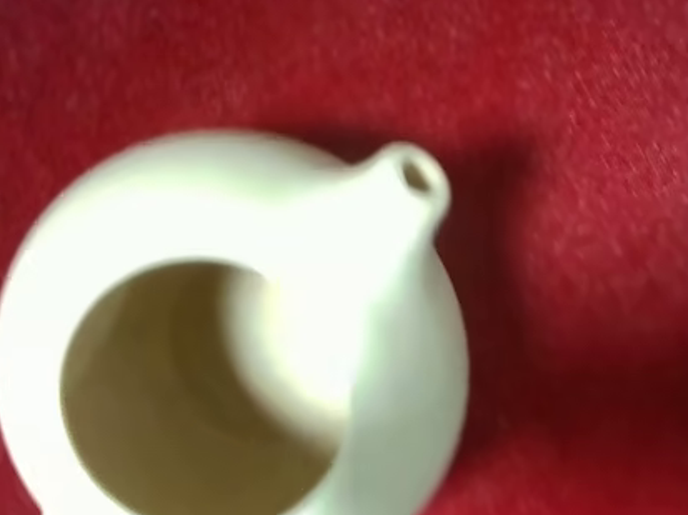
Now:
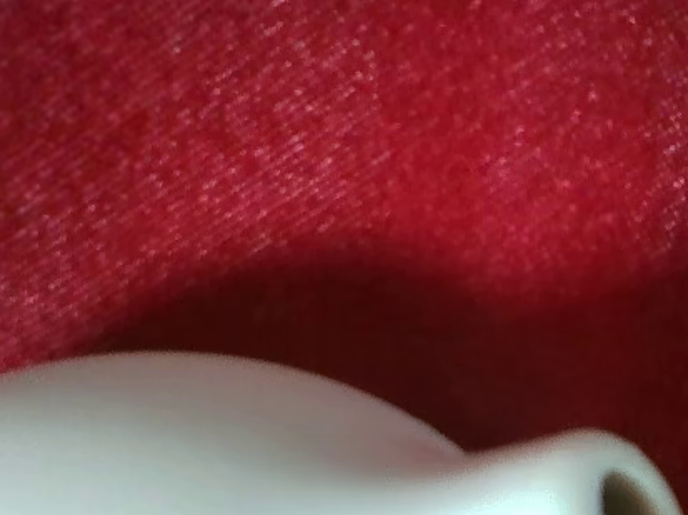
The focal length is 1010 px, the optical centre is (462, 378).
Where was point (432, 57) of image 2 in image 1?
[446, 46]
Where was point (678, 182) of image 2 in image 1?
[571, 117]
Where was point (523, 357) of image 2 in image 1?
[487, 209]
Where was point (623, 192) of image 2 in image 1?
[542, 121]
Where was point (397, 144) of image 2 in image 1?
[426, 90]
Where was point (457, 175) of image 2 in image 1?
[456, 108]
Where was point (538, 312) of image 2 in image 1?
[496, 184]
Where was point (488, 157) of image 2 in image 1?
[472, 99]
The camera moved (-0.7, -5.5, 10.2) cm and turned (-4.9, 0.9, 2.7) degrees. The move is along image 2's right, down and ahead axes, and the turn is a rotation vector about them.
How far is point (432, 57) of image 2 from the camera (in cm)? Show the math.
Same point in image 1: (446, 46)
Lens distortion: small
Without the rotation = (446, 46) rotated by (4.9, -0.9, -2.7) degrees = (411, -51)
Disparity in y = -51 - 57 = -108 px
Pixels from centre = -51 - 378 = -429 px
Depth = (focal length * move down - pixels from centre * move ahead) / disparity = (1010 * (-5.5) - (-429) * 10.2) / (-108) = (-5555 - (-4375.8)) / (-108) = -1179.2 / (-108) = 10.9 cm
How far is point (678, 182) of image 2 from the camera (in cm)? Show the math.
Same point in image 1: (571, 117)
Lens distortion: small
Without the rotation = (571, 117) rotated by (4.9, -0.9, -2.7) degrees = (543, 18)
Disparity in y = 18 - 182 = -164 px
Pixels from centre = 18 - 378 = -360 px
Depth = (focal length * move down - pixels from centre * move ahead) / disparity = (1010 * (-5.5) - (-360) * 10.2) / (-164) = (-5555 - (-3672)) / (-164) = -1883 / (-164) = 11.5 cm
